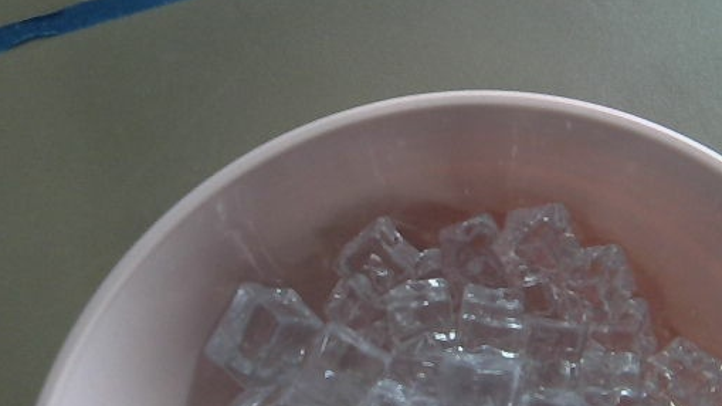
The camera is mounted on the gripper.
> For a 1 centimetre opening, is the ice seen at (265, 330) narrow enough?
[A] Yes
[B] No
B
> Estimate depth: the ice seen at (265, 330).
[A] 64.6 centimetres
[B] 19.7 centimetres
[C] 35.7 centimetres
B
